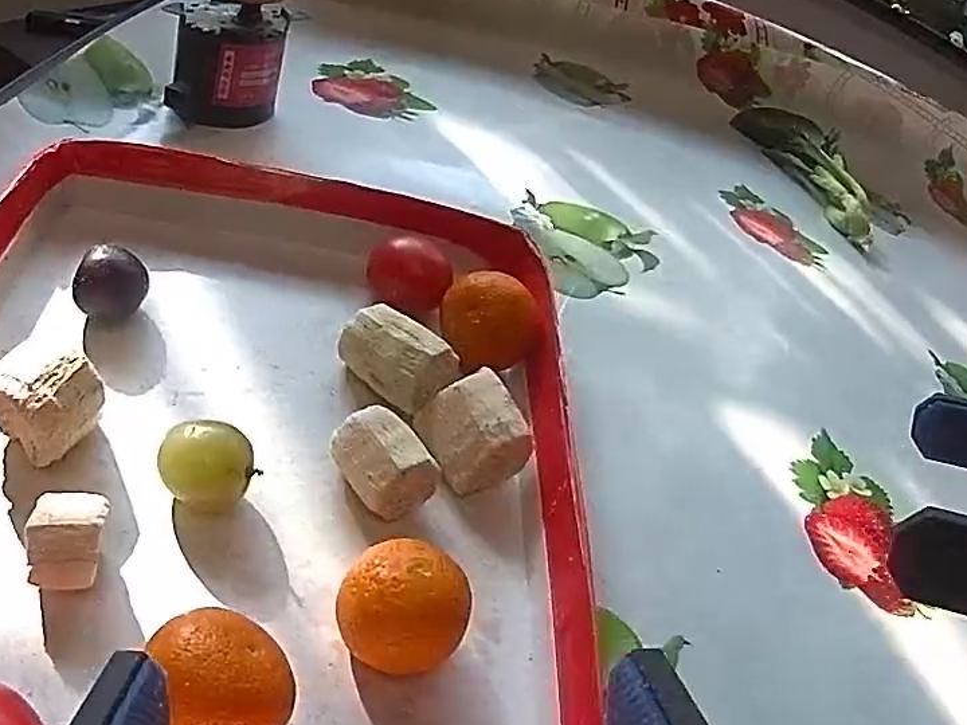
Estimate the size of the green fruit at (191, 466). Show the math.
Actual size ~ 2.7 cm
Edge pixels: (157, 466), (254, 466)
Size in the image = 254 - 157 = 97 px
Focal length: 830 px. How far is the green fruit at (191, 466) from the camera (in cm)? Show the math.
Depth = focal length * actual size / size in the image = 830 * 2.7 / 97 = 23.1 cm
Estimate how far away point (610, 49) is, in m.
0.613
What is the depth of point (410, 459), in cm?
23.5
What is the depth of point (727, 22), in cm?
55.8
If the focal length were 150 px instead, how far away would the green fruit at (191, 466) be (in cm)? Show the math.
Depth = focal length * actual size / size in the image = 150 * 2.7 / 97 = 4.2 cm
